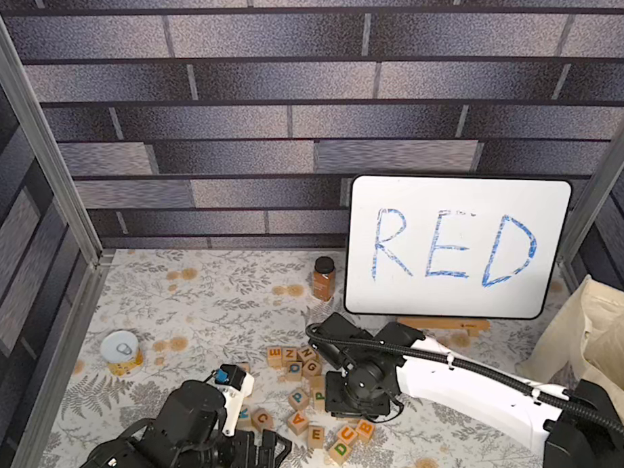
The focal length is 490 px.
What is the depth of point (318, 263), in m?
1.08
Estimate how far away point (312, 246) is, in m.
1.27
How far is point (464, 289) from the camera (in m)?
1.00
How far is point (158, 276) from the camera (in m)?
1.19
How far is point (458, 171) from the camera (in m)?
1.10
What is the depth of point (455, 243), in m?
0.97
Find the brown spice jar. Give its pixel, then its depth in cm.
(324, 275), 108.1 cm
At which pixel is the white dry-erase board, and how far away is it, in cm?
(417, 246), 98.0 cm
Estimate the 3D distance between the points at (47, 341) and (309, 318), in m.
0.57
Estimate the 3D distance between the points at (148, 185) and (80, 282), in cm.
32.2
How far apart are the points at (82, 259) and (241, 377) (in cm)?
76.6
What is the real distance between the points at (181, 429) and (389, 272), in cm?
58.4
